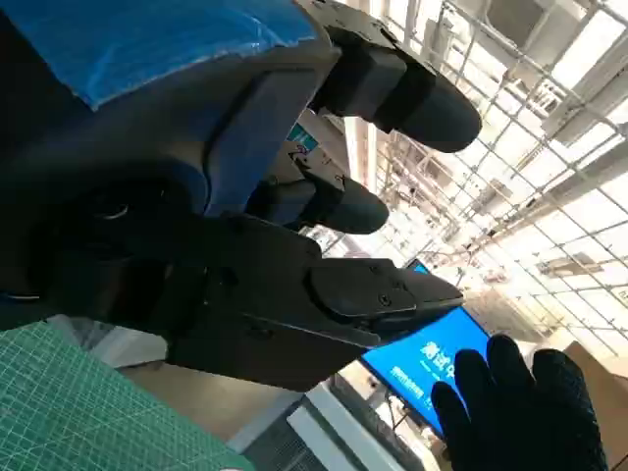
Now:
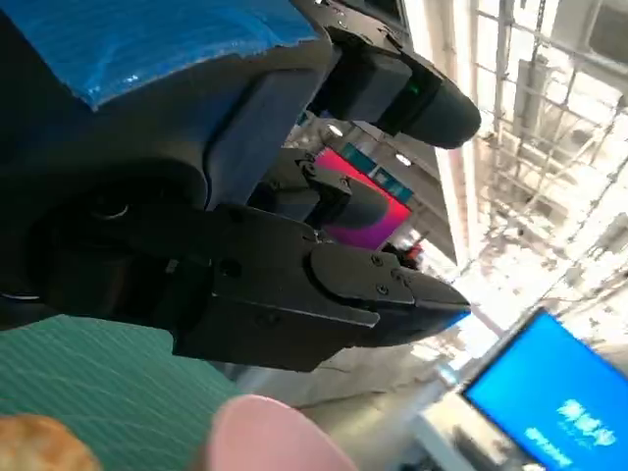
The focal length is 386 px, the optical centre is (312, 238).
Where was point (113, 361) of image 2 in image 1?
out of view
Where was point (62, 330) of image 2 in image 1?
out of view
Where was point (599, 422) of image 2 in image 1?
[449, 359]
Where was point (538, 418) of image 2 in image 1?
[403, 358]
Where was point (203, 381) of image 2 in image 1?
[22, 338]
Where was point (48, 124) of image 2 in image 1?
on the gripper
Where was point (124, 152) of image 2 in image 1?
on the gripper
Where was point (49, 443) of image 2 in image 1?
out of view
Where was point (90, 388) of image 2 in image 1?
out of view
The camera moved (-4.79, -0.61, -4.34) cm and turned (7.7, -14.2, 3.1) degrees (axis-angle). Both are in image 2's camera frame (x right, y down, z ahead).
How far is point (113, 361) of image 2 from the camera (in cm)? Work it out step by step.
In image 1: out of view, so can't triangulate
Depth ~ 35.9 cm
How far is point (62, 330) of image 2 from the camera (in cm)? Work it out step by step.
In image 1: out of view, so can't triangulate
Depth ~ 33.9 cm
